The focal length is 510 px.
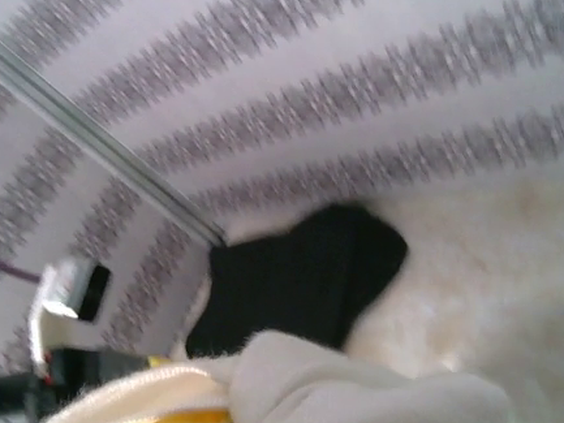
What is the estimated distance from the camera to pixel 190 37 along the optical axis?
2.056 ft

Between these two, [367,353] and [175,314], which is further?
[175,314]

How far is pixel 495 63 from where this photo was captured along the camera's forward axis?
0.516 meters

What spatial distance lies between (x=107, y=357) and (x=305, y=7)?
0.398m

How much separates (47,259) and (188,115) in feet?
1.076

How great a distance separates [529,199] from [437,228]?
4.50 inches

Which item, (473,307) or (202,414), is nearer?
(202,414)

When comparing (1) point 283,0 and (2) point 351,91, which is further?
(2) point 351,91

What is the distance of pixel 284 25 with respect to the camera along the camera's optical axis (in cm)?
56.5

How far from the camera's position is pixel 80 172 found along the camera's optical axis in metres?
0.860

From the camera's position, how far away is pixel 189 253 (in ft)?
3.308

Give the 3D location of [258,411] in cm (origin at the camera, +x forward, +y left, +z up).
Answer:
(7.3, 0.3, -2.9)

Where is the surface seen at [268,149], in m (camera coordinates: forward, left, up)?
(0.760, 0.020, 0.092)

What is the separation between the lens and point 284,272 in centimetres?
72.6

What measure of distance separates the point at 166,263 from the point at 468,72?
2.106ft

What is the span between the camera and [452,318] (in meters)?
0.586

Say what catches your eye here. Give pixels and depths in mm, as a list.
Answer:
- cloth [358, 411]: 68 mm

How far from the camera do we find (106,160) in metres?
0.893
